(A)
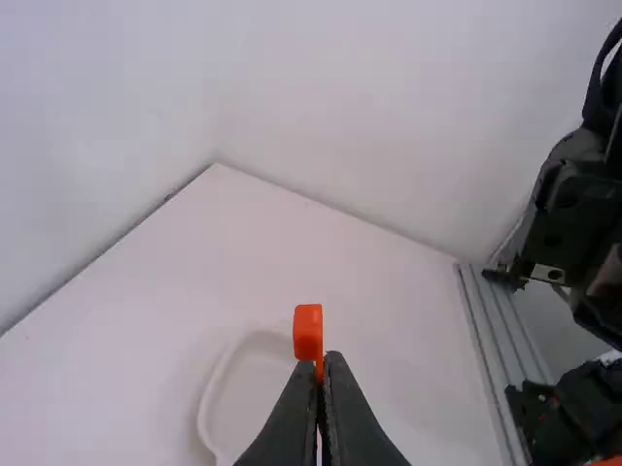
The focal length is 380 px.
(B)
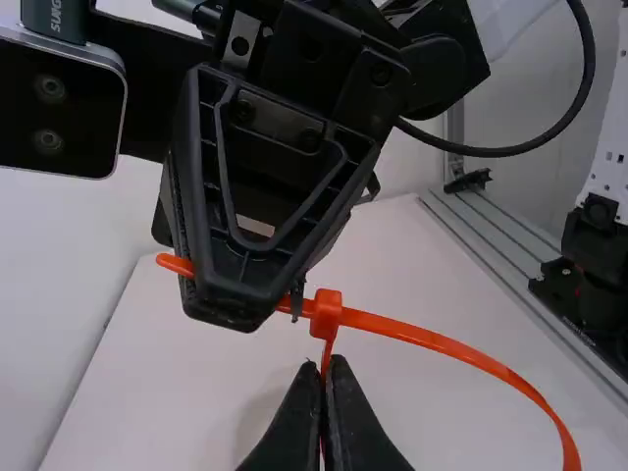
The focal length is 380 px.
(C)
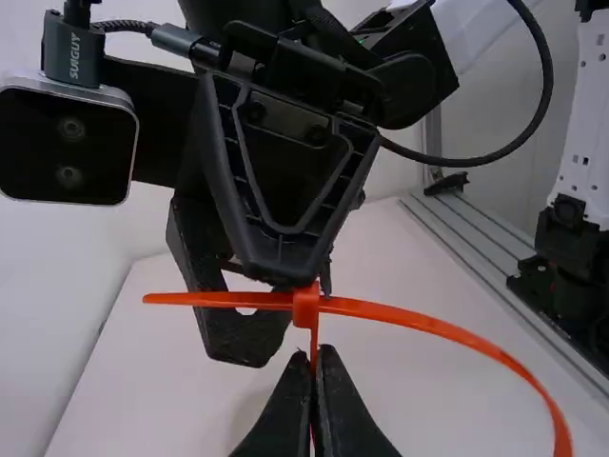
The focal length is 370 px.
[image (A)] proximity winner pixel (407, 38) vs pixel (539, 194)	Pixel (539, 194).
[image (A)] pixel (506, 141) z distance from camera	86.2cm.
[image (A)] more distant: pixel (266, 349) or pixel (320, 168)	Pixel (320, 168).
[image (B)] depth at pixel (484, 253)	65.9cm.
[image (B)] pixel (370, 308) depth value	62.0cm.
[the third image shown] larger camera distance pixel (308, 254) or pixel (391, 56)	Pixel (391, 56).
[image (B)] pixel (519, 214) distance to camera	73.0cm.
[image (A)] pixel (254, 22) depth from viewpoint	83.4cm.
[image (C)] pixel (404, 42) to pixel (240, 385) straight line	47.9cm.
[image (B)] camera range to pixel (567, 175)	108.1cm.
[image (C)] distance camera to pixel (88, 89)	13.3cm.
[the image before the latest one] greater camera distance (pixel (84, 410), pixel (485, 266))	Pixel (485, 266).
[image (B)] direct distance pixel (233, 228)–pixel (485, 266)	63.9cm.
